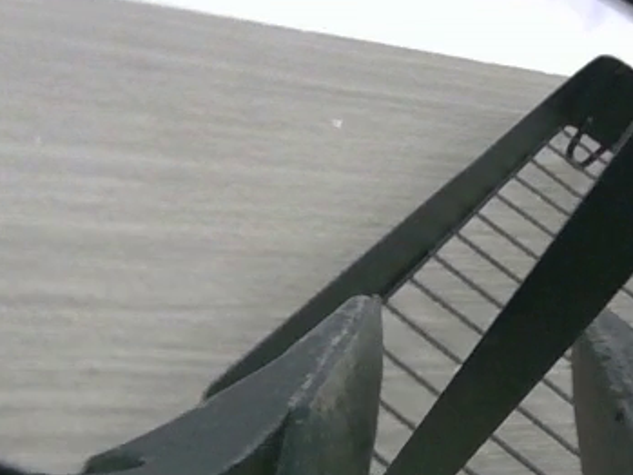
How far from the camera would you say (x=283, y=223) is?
35.9cm

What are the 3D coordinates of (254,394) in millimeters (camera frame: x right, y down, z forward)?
(-7, 20, 102)

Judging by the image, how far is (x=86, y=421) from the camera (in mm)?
290

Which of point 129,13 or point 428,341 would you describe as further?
point 129,13

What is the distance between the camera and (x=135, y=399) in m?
0.297

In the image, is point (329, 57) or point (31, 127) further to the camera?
point (329, 57)

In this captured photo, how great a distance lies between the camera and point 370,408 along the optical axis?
134 millimetres

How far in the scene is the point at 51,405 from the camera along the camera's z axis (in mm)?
291

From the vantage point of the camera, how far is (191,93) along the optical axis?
401 millimetres

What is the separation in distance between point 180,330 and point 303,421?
0.233 meters

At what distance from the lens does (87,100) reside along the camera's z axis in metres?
0.384

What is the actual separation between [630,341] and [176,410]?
0.696ft

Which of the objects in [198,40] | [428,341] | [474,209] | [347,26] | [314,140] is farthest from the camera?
[347,26]

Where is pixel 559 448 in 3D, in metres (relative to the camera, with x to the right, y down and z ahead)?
(0.100, 0.087, 0.311)

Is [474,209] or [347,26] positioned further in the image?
[347,26]

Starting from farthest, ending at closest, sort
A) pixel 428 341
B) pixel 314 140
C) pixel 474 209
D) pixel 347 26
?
pixel 347 26 > pixel 314 140 > pixel 474 209 > pixel 428 341

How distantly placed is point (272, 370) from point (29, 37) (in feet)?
1.105

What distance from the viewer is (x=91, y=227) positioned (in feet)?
1.116

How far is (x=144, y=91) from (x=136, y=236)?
8.6 cm

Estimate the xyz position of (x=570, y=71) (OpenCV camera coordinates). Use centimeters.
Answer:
(16.2, -10.7, 48.2)

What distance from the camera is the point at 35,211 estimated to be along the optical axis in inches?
13.41

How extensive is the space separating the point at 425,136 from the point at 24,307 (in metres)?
0.207
